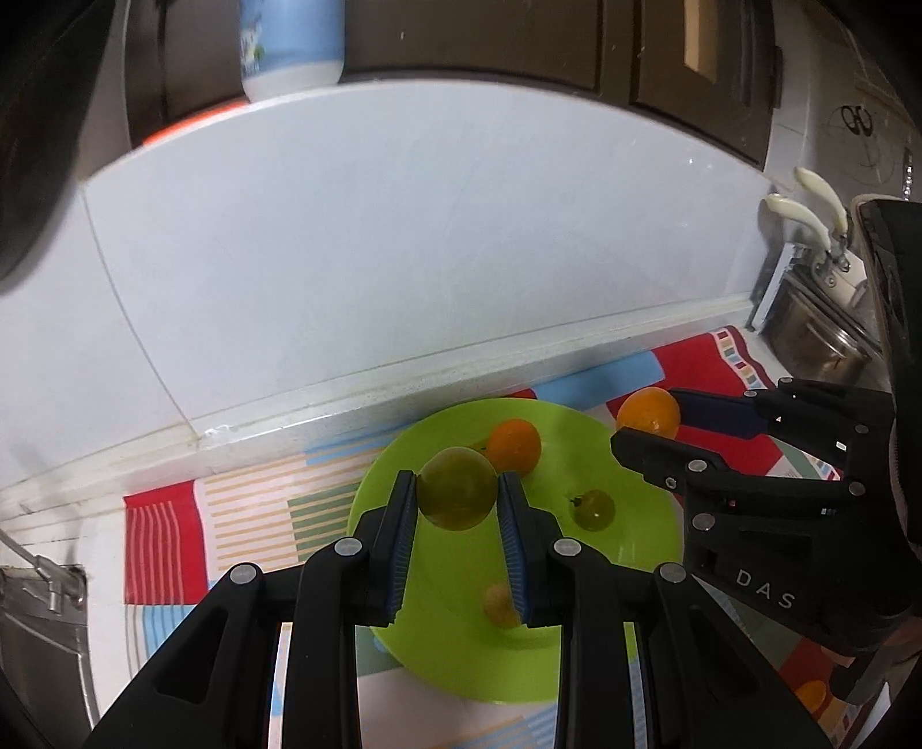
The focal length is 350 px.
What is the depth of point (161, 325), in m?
0.155
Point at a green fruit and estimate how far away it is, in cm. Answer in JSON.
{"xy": [459, 484], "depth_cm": 10.6}
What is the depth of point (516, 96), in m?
0.146
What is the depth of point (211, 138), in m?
0.105
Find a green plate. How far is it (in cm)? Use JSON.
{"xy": [443, 638], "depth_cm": 16.1}
